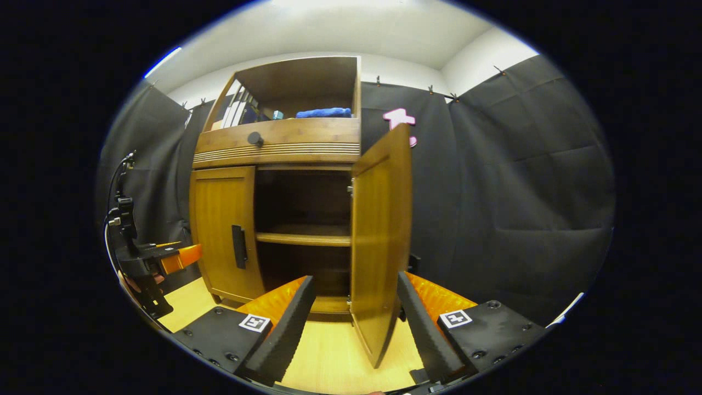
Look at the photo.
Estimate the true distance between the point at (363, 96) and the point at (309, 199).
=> approximately 77.1 cm
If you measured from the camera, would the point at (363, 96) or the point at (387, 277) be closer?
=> the point at (387, 277)
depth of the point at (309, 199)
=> approximately 84.1 cm
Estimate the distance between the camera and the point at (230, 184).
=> approximately 43.6 cm
